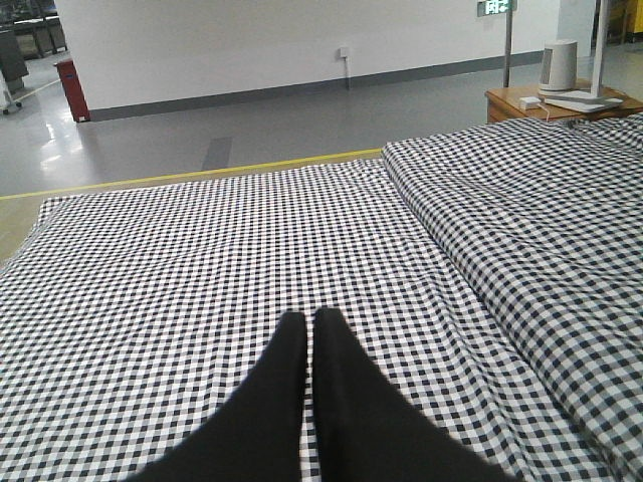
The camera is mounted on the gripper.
1. The surface at (x=625, y=207) is how far from the camera in cm?
Around 89 centimetres.
2. Depth reading at the surface at (x=490, y=93) in cm?
Roughly 205 centimetres.
3. is the surface at (x=155, y=74) behind the surface at (x=421, y=180) depth-wise
Yes.
4. The surface at (x=597, y=79) or the surface at (x=450, y=136): which one is farther away from the camera?
Farther: the surface at (x=597, y=79)
5. Distance of the surface at (x=257, y=413) from the lens in cm?
The camera is 8 centimetres from the surface at (x=257, y=413).
